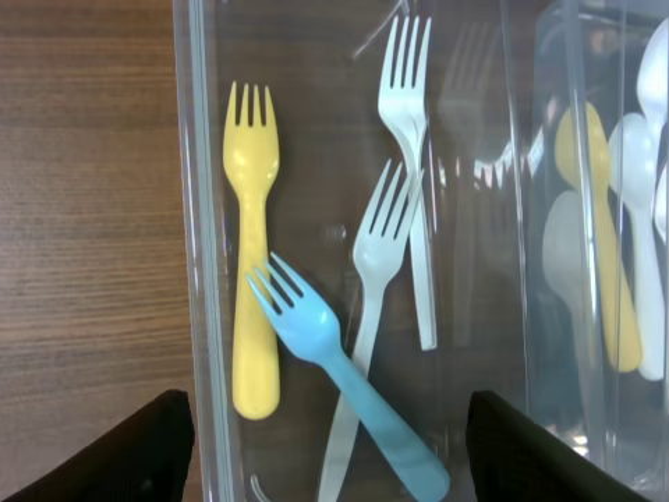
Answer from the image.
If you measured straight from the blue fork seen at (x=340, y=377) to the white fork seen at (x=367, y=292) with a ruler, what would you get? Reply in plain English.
The real-world distance between the blue fork seen at (x=340, y=377) and the white fork seen at (x=367, y=292) is approximately 46 mm.
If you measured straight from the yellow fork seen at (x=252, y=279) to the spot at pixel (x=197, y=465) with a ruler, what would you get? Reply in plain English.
The real-world distance between the yellow fork seen at (x=252, y=279) and the spot at pixel (x=197, y=465) is approximately 96 mm.
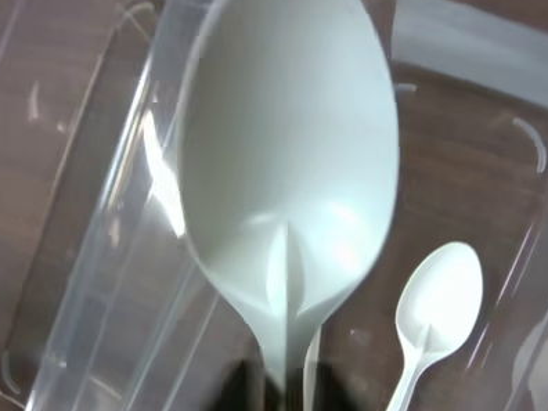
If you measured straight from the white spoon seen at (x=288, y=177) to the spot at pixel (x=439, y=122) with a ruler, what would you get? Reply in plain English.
The real-world distance between the white spoon seen at (x=288, y=177) and the spot at pixel (x=439, y=122) is approximately 189 mm.
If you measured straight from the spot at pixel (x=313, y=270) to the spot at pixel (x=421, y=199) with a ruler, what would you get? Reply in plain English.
The real-world distance between the spot at pixel (x=313, y=270) and the spot at pixel (x=421, y=199) is approximately 175 mm.
